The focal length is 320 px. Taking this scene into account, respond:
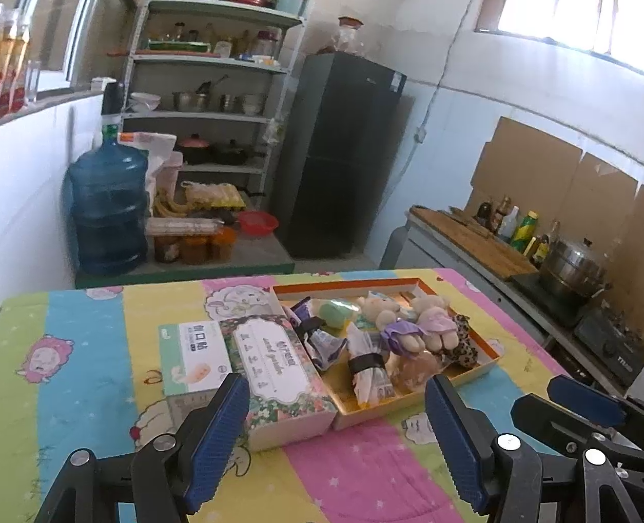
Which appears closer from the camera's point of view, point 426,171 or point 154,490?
point 154,490

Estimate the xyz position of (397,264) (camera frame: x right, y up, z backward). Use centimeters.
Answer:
(38.3, -1.3, -158.6)

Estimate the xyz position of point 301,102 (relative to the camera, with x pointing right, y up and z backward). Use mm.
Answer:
(-150, 1108, -2015)

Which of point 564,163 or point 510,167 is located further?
point 510,167

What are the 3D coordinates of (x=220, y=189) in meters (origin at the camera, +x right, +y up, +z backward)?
(-0.521, 0.375, -1.549)

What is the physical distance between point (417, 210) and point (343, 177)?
864mm

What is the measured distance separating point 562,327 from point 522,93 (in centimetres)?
134.6

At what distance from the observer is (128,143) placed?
104.4cm

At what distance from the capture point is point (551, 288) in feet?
3.144

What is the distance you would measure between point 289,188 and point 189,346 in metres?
1.996

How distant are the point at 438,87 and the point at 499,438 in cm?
233.7

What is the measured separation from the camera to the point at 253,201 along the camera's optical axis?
7.160 ft

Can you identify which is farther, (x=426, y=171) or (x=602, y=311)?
(x=426, y=171)

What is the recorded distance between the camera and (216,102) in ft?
6.424

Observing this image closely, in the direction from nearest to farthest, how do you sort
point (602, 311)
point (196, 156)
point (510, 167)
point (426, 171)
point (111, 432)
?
point (111, 432)
point (602, 311)
point (510, 167)
point (196, 156)
point (426, 171)

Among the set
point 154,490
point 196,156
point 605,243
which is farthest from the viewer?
point 196,156

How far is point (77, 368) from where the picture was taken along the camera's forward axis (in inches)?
10.93

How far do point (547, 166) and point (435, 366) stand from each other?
149.6cm

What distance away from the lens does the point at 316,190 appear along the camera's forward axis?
213.2cm

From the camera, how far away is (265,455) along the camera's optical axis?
10.34 inches

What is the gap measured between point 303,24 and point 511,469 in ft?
7.152

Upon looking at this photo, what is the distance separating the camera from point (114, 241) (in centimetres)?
86.8

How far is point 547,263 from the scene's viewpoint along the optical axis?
99.0cm
